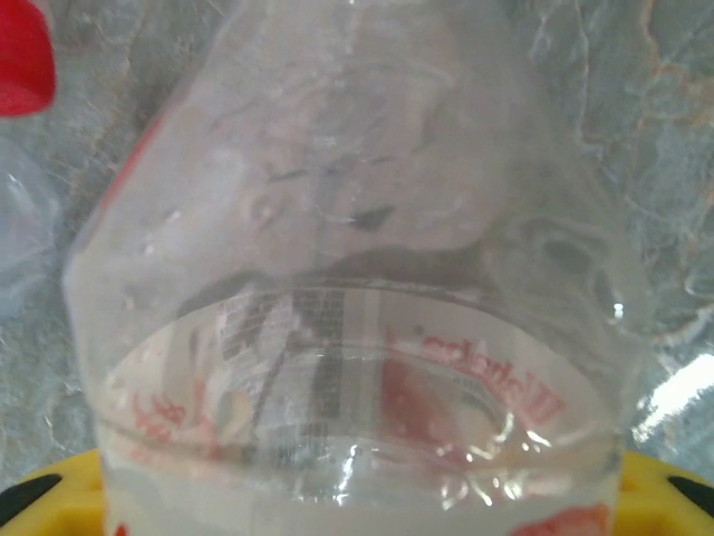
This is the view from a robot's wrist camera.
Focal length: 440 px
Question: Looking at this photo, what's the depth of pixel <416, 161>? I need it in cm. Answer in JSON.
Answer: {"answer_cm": 9.2}

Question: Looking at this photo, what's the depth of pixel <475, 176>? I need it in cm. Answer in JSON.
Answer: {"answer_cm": 8.9}

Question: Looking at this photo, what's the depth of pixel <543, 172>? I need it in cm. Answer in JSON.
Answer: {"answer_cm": 8.5}

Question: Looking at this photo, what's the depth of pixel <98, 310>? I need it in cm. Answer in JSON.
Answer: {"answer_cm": 12.4}

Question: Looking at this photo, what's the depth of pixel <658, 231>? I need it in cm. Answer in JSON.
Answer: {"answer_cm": 7.9}

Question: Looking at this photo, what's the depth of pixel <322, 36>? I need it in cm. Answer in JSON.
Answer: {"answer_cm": 9.6}

